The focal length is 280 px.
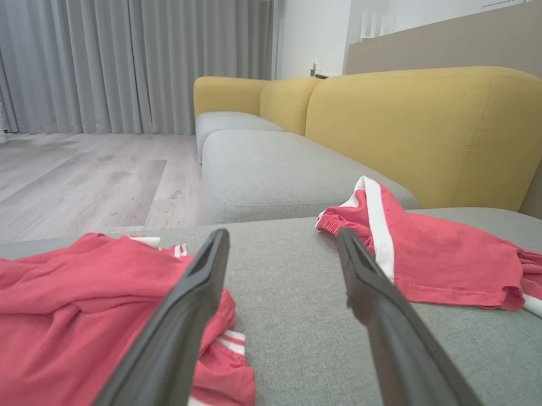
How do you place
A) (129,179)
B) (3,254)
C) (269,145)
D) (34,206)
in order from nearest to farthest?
(3,254) → (269,145) → (34,206) → (129,179)

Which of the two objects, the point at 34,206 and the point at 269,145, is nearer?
the point at 269,145

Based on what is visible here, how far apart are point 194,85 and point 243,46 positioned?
1.030 metres

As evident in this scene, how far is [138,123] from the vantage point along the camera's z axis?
328.8 cm

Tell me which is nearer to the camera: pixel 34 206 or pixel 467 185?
pixel 467 185

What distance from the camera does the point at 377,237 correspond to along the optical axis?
0.308 metres

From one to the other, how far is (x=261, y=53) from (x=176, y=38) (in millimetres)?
960

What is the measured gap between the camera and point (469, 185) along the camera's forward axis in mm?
700

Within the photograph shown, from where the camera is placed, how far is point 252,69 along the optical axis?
339.5cm

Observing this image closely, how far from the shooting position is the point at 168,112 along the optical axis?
3.334 metres

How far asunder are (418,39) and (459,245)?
49.91 inches

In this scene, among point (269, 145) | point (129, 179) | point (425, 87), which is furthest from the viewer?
point (129, 179)

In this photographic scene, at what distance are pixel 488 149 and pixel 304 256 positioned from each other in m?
0.638

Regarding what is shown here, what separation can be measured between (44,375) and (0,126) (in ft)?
10.626

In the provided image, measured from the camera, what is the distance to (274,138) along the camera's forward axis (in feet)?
4.198

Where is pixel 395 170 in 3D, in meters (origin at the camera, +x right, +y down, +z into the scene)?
(0.413, -0.109, 0.902)

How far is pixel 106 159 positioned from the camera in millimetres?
2158

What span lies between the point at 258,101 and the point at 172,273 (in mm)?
2652

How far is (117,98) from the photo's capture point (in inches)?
123.89

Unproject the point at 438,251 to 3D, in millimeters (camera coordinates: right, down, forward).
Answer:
(183, 53, 291)

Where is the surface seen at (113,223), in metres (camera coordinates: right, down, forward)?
(-0.674, 0.089, 1.196)

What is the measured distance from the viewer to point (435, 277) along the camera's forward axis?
275 millimetres
